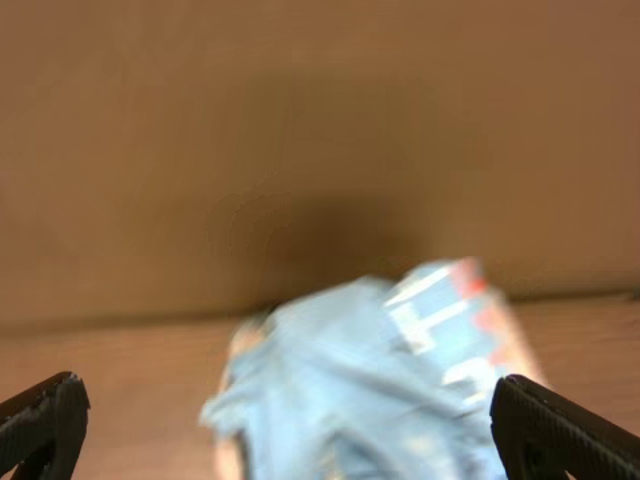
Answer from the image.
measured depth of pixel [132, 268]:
348 mm
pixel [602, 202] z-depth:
363 mm
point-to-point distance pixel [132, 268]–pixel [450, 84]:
273 mm
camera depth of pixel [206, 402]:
434 mm
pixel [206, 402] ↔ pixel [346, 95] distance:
346 mm
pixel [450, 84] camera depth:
224 mm
